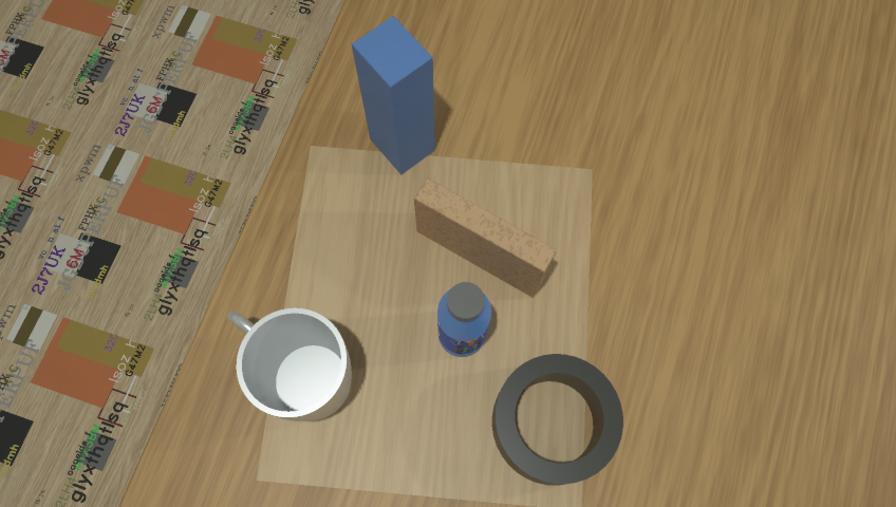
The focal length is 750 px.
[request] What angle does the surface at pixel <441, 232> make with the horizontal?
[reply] 90°.
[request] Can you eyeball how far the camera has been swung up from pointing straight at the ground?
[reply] 18°.
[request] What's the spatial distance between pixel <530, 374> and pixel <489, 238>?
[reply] 12 centimeters.
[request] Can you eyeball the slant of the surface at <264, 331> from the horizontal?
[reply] 88°.
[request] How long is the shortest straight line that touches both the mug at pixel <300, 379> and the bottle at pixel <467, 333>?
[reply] 8 centimeters.
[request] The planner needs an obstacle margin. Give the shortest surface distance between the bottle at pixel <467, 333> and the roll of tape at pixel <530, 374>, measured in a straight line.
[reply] 4 centimeters.
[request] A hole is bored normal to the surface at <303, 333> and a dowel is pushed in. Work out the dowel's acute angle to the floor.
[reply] 5°.
